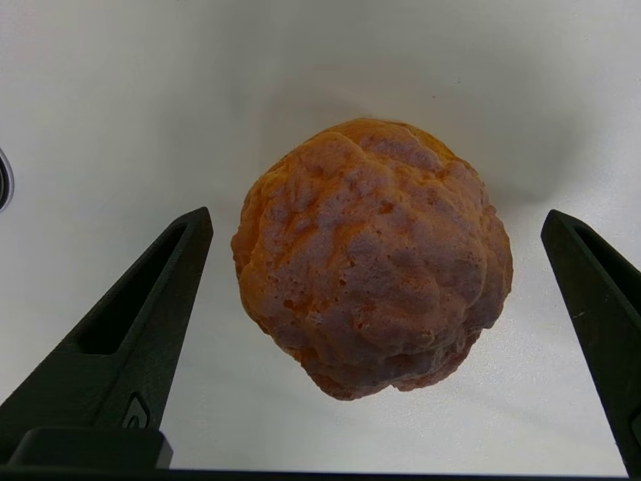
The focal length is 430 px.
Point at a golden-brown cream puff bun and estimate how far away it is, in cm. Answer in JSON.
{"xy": [371, 256], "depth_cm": 8.5}
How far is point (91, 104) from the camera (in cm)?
13.3
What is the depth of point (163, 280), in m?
0.088
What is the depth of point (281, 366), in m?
0.175
